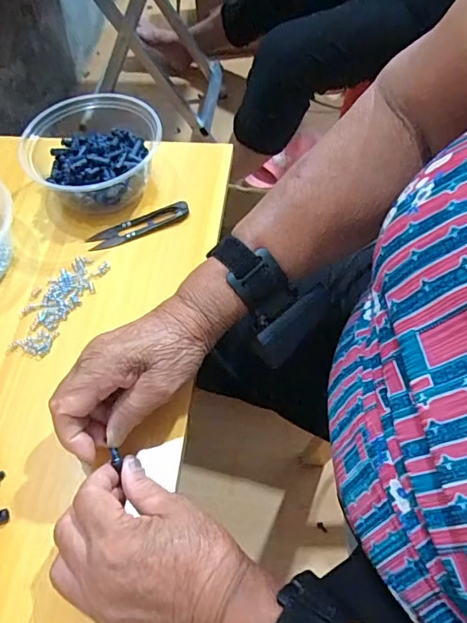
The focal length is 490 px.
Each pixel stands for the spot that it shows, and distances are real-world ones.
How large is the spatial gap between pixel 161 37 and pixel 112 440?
1.39 metres

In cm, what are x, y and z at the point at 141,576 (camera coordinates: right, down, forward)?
(-5.2, 14.9, 27.1)

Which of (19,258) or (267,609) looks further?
(19,258)

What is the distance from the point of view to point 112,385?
319 mm

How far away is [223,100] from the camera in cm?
134.4

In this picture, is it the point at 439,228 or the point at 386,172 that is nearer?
the point at 439,228

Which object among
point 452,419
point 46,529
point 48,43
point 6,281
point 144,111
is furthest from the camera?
point 48,43

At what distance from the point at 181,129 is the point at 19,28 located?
448 mm

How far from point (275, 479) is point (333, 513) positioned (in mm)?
106

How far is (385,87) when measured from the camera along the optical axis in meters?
0.33

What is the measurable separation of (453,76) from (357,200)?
9.0 cm

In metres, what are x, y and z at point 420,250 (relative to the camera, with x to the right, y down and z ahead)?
(0.088, -0.029, 0.241)

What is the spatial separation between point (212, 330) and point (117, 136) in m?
0.26

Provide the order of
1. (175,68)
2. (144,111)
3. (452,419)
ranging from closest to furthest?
(452,419) → (144,111) → (175,68)

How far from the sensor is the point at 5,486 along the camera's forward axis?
0.35 m

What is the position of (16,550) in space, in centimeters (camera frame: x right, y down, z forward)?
(-14.9, 16.4, 32.4)

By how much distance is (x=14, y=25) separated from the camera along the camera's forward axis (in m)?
1.09

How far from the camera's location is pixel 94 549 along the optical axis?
27.8cm

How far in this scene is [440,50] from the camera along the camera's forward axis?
29.0 centimetres

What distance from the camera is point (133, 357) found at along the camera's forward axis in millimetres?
321

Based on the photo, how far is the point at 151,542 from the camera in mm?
280

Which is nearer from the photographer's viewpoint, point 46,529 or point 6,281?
point 46,529

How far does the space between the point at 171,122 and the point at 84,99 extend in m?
0.91
